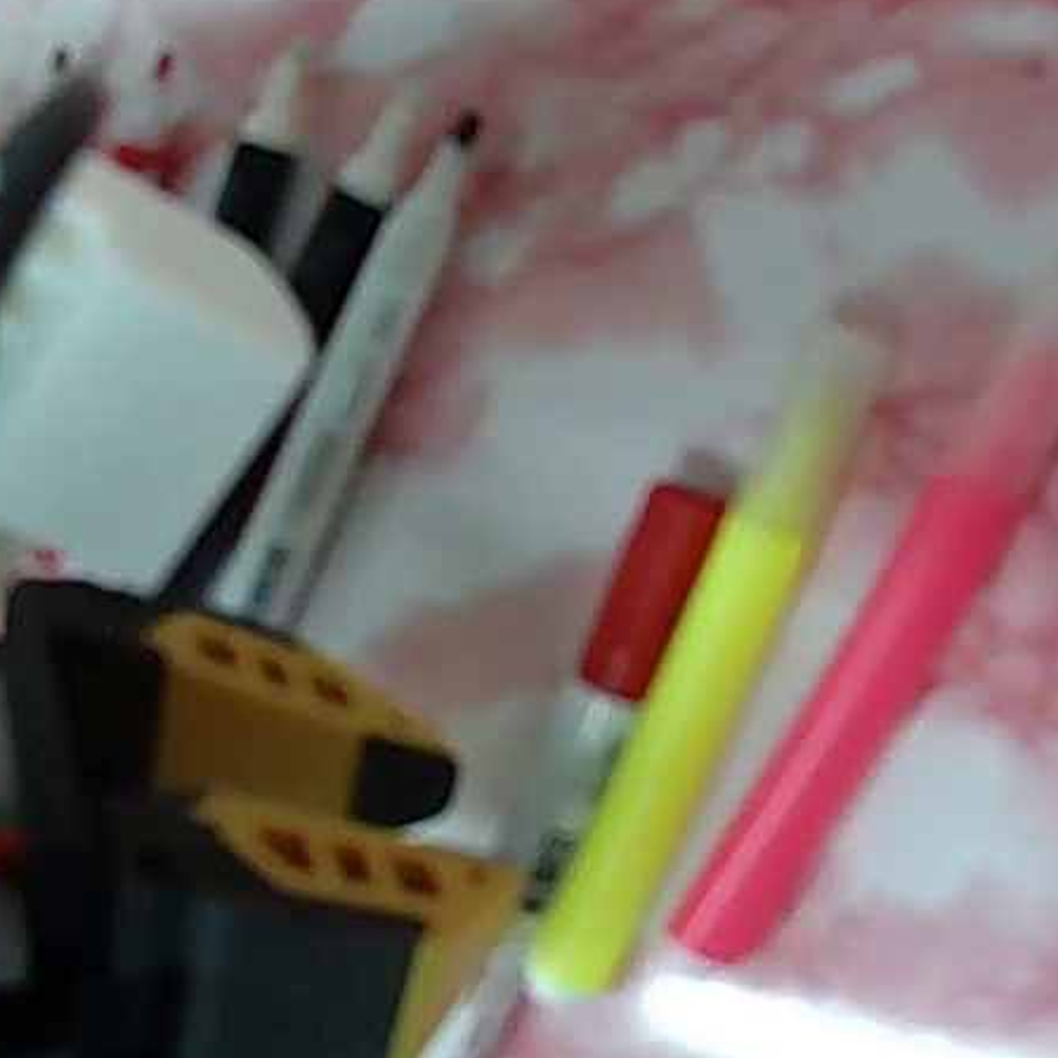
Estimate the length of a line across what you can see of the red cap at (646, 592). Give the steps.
Actual span ≈ 4.0 cm
Opposite edges: (603, 693), (692, 487)
Span in the image = √((692 − 603)² + (693 − 487)²) = 224 px
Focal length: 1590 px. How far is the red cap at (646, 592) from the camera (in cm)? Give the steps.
Distance = focal length × actual span ÷ span in the image = 1590 × 4.0 ÷ 224 = 28.4 cm
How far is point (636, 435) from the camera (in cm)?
29.4
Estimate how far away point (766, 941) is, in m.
0.253
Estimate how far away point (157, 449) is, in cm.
19.2
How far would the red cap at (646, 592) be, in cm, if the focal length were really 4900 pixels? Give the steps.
Distance = focal length × actual span ÷ span in the image = 4900 × 4.0 ÷ 224 = 87.5 cm
